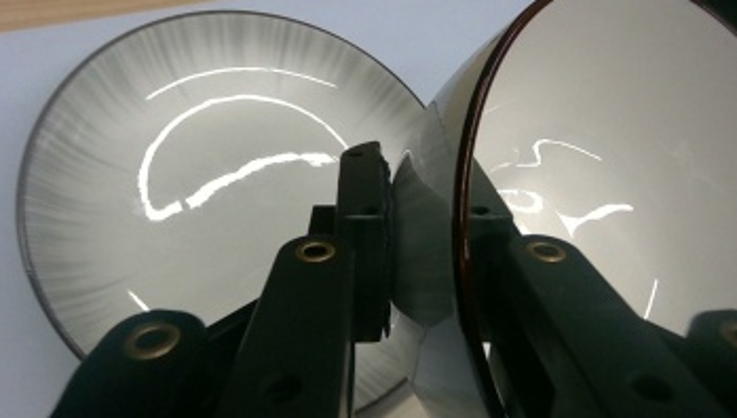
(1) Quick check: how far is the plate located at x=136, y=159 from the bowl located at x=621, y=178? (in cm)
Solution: About 18.5 centimetres apart.
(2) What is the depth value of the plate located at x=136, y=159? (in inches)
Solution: It's about 7.7 inches away.
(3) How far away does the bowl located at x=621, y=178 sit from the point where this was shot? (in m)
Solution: Depth: 0.131 metres.
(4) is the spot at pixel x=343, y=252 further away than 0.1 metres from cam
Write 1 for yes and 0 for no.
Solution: 0
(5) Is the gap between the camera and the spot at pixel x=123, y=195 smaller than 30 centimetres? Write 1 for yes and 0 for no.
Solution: 1
